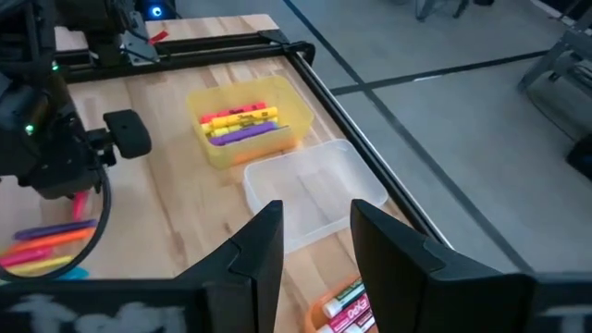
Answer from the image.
The end effector reaches the purple marker at (30, 234) with its fingertips after moving 33.6 cm to the left, 15.4 cm down and 21.8 cm forward.
The orange bin at (315, 318) appears at a camera distance of 37.2 cm.
